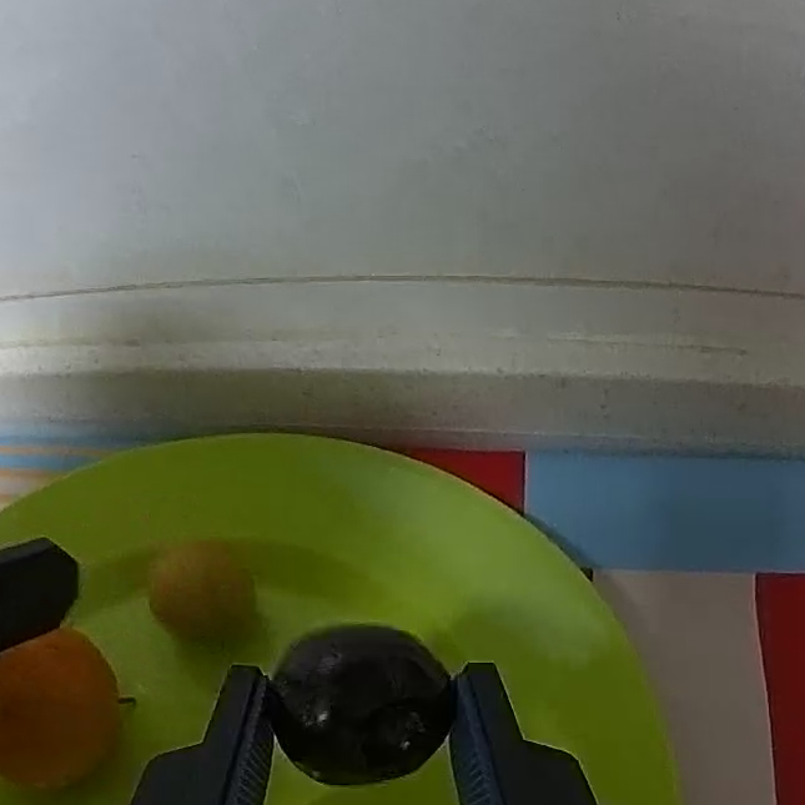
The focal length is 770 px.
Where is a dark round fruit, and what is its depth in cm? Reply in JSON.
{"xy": [360, 705], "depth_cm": 11.0}
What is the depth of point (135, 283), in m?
0.216
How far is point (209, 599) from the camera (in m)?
0.190
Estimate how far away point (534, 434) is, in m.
0.213
